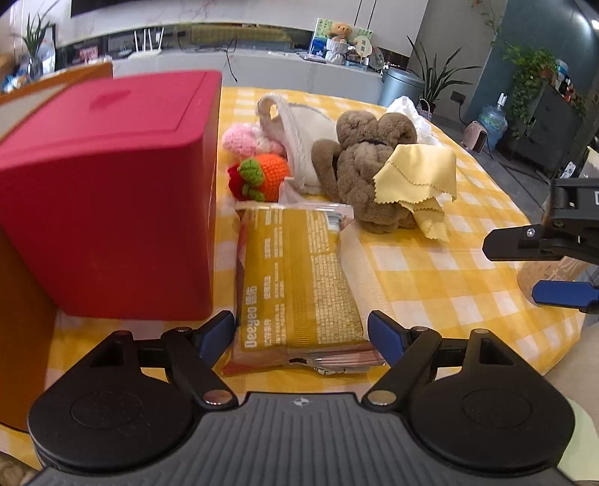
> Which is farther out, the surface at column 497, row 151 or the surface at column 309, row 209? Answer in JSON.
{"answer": "surface at column 497, row 151"}
